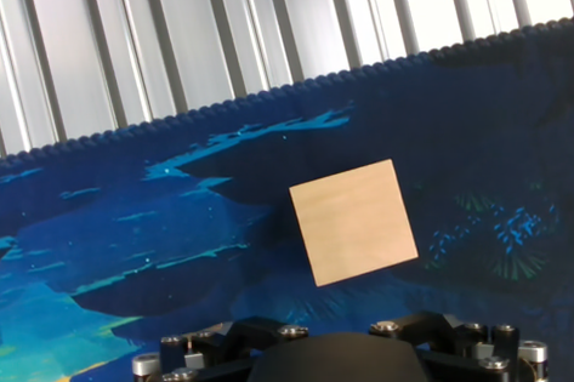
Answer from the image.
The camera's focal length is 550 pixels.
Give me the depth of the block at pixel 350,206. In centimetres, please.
31.2 cm or so.
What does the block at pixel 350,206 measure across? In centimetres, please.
I'd estimate 6.0 cm.
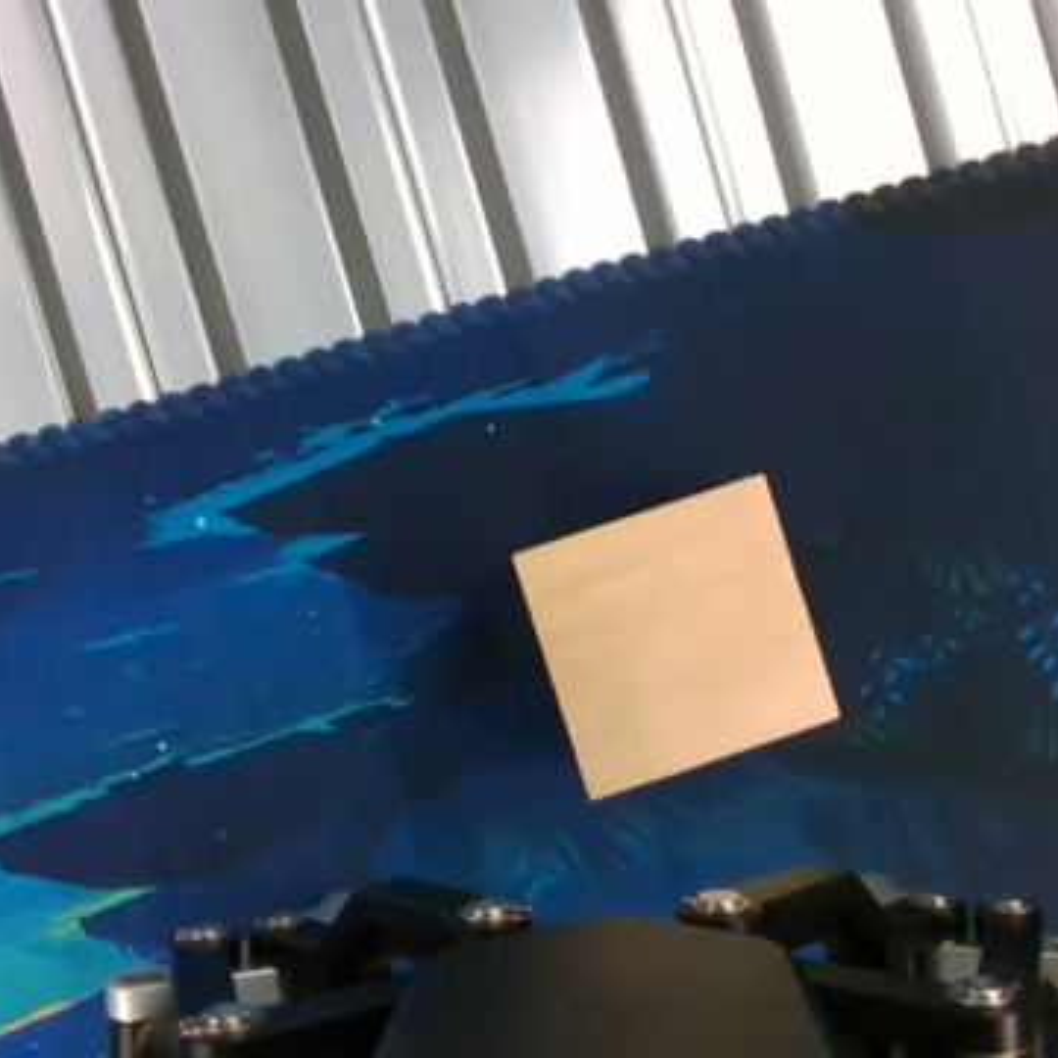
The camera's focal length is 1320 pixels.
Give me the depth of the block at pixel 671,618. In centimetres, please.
30.2 cm or so.
